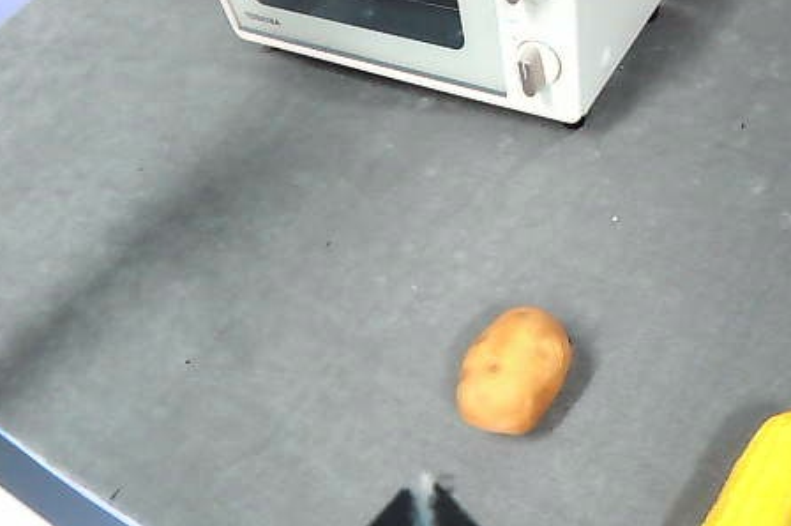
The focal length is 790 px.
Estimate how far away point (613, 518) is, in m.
0.477
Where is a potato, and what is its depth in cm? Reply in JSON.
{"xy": [514, 366], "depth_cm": 48.2}
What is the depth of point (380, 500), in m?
0.511
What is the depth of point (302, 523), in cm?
51.2
